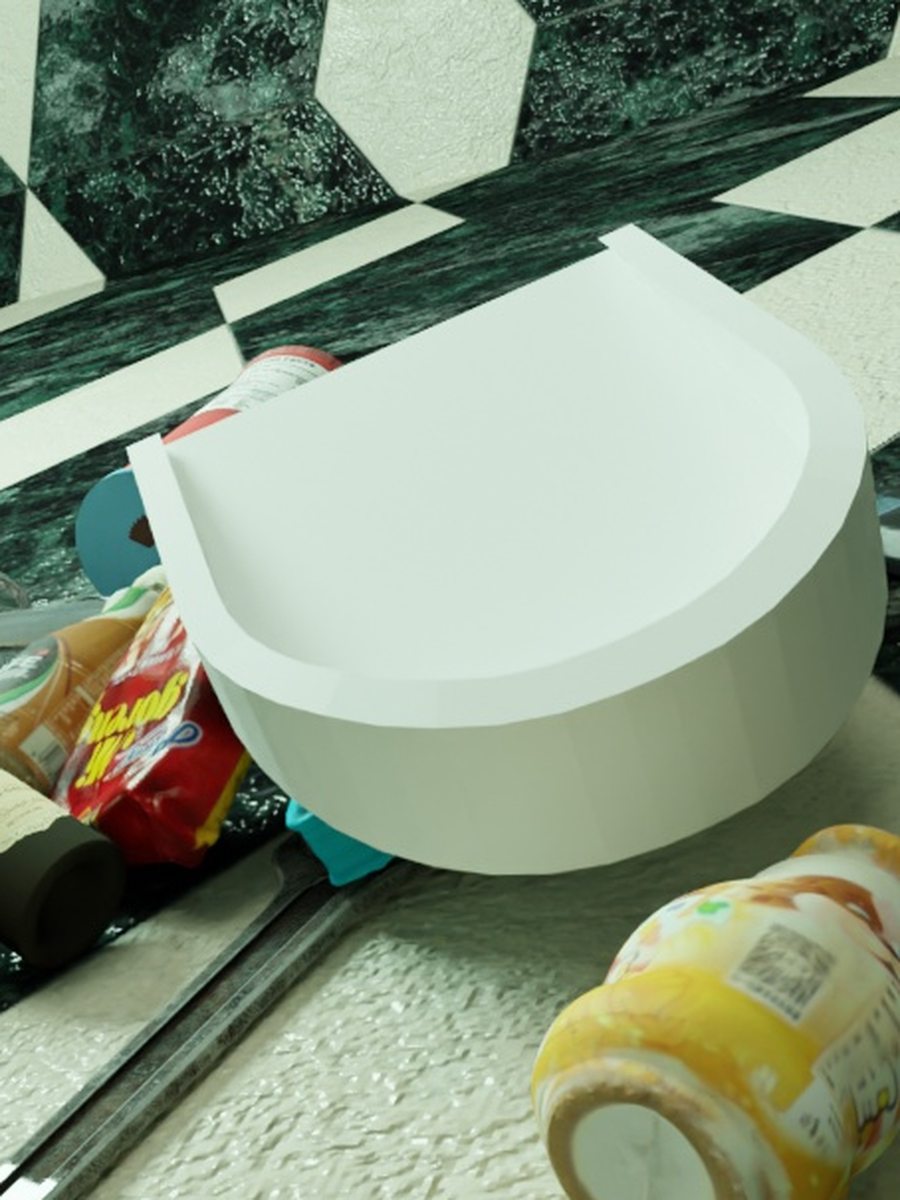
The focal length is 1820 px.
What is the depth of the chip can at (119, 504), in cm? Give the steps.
Edges: (315, 348), (95, 590)
Actual span parallel to the image plane ≈ 17.5 cm
Span in pixels = √((315 - 95)² + (590 - 348)²) = 327 px
Depth = focal length × actual span / span in pixels = 1820 × 17.5 / 327 = 97.4 cm
